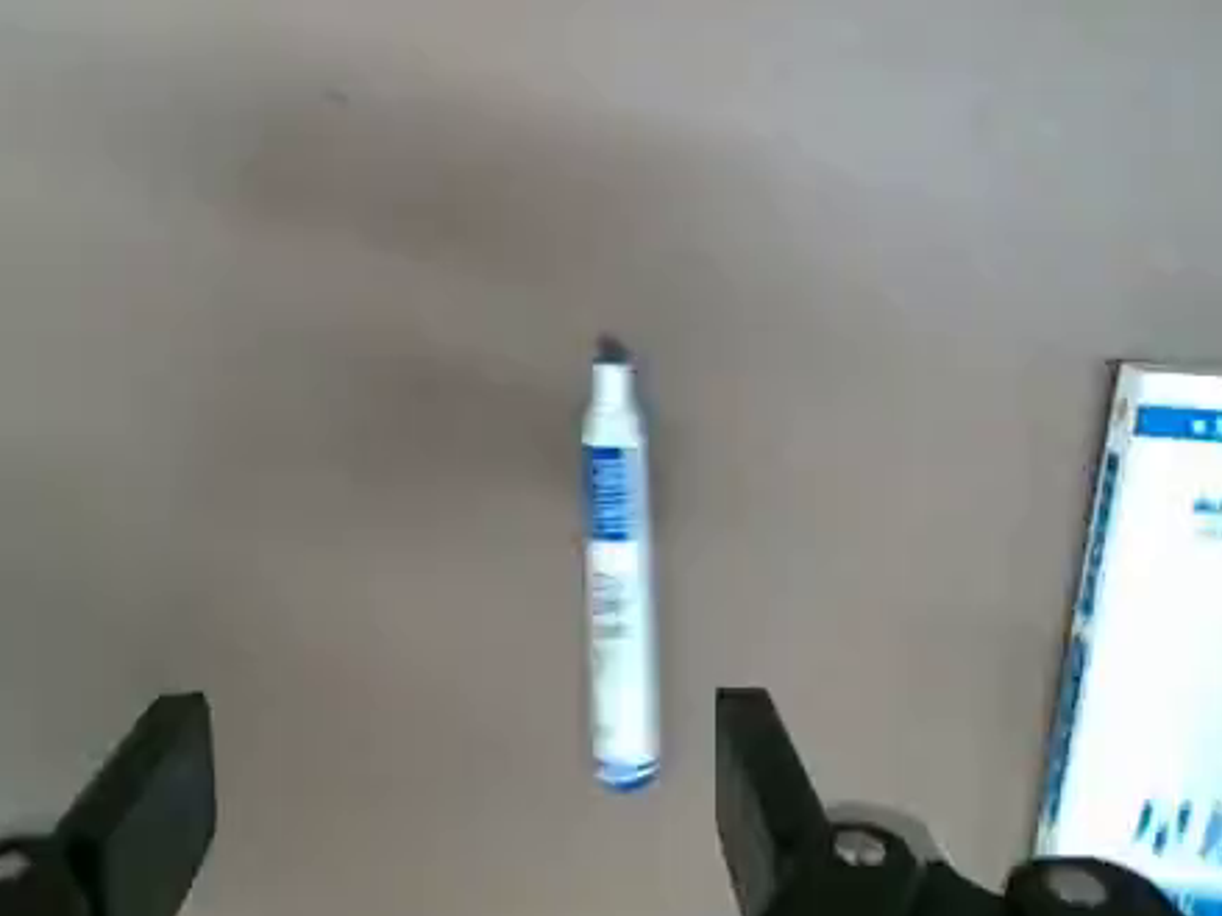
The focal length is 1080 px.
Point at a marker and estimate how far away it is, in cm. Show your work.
Location: (622, 602)
Endpoints: (613, 340), (626, 788)
Apparent size = √((626 − 613)² + (788 − 340)²) = 448 px
True size ≈ 13.7 cm
Distance from the camera = focal length × true size ÷ apparent size = 1080 × 13.7 ÷ 448 = 33.0 cm
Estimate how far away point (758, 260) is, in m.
0.30
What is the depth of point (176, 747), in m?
0.13
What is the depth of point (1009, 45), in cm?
28.5
